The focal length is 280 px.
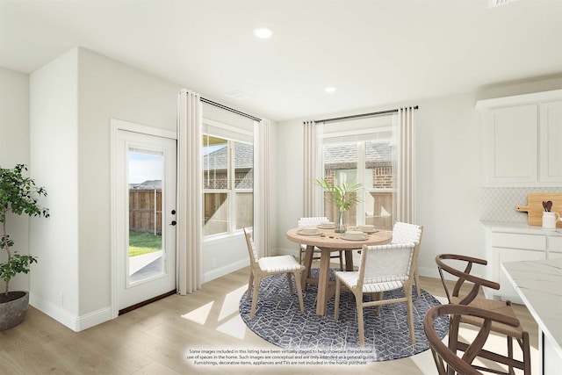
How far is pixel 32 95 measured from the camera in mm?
3203

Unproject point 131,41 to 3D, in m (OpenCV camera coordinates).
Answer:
(-1.40, -1.36, 2.59)

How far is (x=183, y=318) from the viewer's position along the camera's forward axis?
9.59 ft

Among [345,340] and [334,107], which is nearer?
[345,340]

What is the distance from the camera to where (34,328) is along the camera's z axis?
2678 mm

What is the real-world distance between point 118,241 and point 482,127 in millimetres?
4722

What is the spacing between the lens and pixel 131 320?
288 cm

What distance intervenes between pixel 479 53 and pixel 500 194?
1989 mm

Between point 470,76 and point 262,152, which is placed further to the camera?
point 262,152

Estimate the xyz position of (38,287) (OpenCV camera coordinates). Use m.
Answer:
(-2.75, 1.13, 3.14)

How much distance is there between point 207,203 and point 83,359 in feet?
7.68

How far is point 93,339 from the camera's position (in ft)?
8.21

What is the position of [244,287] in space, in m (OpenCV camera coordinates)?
(-0.50, 1.37, 3.80)

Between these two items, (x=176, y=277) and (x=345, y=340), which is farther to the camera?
(x=176, y=277)

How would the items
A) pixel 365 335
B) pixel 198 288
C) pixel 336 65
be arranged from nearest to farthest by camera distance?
pixel 365 335, pixel 336 65, pixel 198 288

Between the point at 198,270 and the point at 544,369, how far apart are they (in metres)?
3.39

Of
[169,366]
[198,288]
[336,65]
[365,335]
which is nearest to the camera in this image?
[169,366]

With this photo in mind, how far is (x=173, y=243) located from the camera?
142 inches

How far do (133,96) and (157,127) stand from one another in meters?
0.43

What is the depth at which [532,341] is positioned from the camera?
250 centimetres

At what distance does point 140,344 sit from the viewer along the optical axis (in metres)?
2.43

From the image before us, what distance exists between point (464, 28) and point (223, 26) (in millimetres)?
2054

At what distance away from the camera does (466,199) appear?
4.02 metres
